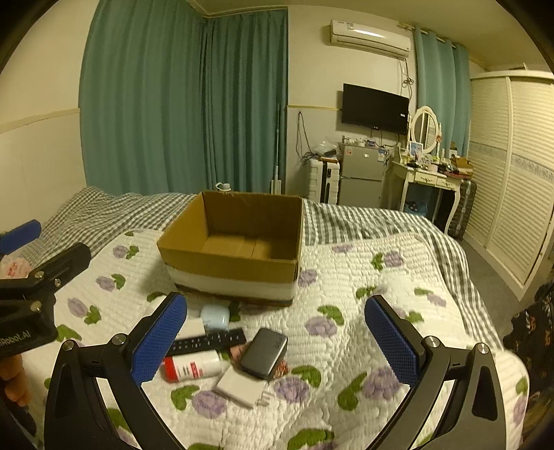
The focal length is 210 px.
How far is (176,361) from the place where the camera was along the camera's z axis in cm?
21.4

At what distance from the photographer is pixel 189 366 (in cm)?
21.5

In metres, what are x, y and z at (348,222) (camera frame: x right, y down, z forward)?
(0.173, -0.024, 0.499)

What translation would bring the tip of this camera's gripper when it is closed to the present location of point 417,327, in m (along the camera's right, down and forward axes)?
(0.166, 0.077, 0.067)

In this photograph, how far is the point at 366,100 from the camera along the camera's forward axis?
5.515 ft

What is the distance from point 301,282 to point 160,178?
5.050 feet

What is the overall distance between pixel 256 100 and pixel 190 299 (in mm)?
2183

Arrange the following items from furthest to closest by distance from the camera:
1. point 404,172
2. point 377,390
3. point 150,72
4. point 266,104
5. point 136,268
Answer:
point 266,104, point 404,172, point 150,72, point 136,268, point 377,390

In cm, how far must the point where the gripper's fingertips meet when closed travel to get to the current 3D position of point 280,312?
21.9

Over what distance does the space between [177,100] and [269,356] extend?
201.3 centimetres

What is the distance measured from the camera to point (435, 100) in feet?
4.897

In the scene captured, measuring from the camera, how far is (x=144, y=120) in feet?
3.728

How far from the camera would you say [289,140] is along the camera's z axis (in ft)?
6.776

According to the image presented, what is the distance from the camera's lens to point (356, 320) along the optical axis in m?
0.296

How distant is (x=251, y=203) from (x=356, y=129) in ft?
6.385

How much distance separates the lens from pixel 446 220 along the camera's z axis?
1788 mm

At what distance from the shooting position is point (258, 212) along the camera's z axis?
1.464ft

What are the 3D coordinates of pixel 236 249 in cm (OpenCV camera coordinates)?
(-8.7, 3.6, 45.1)

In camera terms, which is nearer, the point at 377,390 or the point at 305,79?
the point at 377,390

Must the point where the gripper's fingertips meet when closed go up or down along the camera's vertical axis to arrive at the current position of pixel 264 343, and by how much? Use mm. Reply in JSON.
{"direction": "down", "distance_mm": 102}

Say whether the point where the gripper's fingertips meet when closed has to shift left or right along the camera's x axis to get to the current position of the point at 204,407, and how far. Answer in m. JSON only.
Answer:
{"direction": "left", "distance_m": 0.088}

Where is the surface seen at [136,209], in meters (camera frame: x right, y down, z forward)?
(-0.410, -0.066, 0.525)

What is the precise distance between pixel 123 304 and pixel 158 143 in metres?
1.489

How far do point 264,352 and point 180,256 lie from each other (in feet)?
0.583

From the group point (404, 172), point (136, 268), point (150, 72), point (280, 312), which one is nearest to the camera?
point (280, 312)

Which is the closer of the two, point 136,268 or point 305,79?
point 136,268

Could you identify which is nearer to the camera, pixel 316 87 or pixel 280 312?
pixel 280 312
